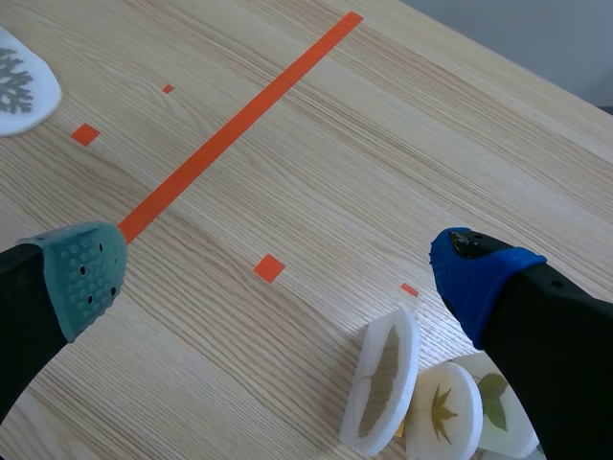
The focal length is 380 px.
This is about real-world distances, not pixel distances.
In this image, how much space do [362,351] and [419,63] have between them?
34.2 cm

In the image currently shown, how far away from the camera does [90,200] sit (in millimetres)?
328

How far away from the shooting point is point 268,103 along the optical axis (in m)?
0.40

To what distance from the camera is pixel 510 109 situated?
0.44 m

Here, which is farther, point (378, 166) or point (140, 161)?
point (378, 166)

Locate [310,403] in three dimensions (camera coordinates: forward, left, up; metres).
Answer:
(0.287, 0.001, -0.136)

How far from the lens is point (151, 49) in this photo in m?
0.41

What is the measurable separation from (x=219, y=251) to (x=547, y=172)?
14.05 inches

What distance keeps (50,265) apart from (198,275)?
0.24 m

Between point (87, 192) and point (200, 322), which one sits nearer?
point (200, 322)

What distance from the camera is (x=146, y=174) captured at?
13.56 inches

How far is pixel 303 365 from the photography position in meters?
0.30

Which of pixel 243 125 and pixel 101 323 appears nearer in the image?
pixel 101 323

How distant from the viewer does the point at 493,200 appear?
383 mm

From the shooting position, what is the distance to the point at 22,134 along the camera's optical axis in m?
0.34

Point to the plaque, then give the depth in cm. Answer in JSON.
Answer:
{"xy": [24, 86], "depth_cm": 36.1}

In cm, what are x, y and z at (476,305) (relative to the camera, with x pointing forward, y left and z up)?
(9.4, -4.1, -2.0)

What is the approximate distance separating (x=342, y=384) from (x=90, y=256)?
25.0cm
